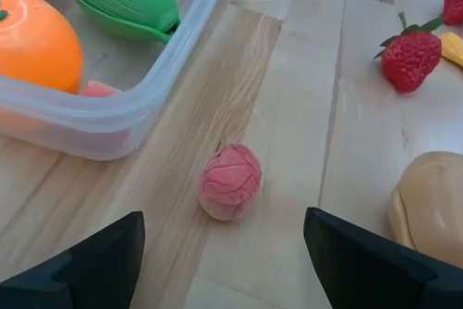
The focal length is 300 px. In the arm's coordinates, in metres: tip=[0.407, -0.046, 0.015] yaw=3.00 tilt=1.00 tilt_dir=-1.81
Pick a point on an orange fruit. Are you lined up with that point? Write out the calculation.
Orange fruit: pixel (11, 42)
Going straight down, the gripper lands at: (212, 244)
Error right in the picture ≈ -0.082 m
Error up in the picture ≈ 0.052 m
Picture right, in the arm's axes = (cos(yaw), sin(yaw)) = (cos(3.00), sin(3.00)) = (-0.990, 0.141)
Picture up, in the arm's axes = (-sin(yaw), cos(yaw)) = (-0.141, -0.990)
Move = error right * picture right + error up * picture up = -0.082 * (-0.990, 0.141) + 0.052 * (-0.141, -0.990) = (0.074, -0.063) m
Goal = tip + move = (0.407, -0.046) + (0.074, -0.063) = (0.481, -0.109) m
Length of the move = sqrt(0.074^2 + (-0.063)^2) = 0.097 m
Lined up (within 0.02 m)? 0.097 >= 0.02, so no
